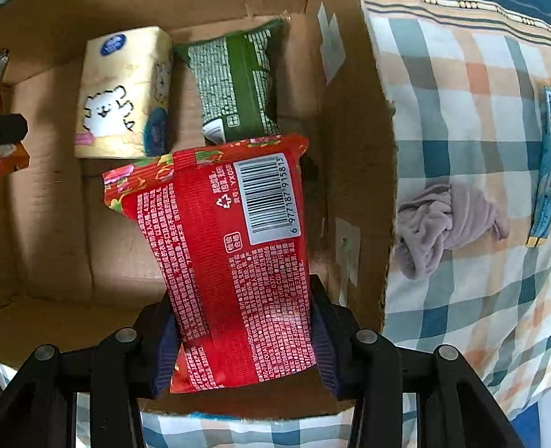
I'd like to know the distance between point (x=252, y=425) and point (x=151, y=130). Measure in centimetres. 26.7 cm
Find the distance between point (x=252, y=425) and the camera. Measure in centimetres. 22.6 cm
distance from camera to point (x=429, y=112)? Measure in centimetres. 18.6 cm
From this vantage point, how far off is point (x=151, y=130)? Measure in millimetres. 159 mm
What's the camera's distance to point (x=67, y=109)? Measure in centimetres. 18.3 cm
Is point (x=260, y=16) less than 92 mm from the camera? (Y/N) N
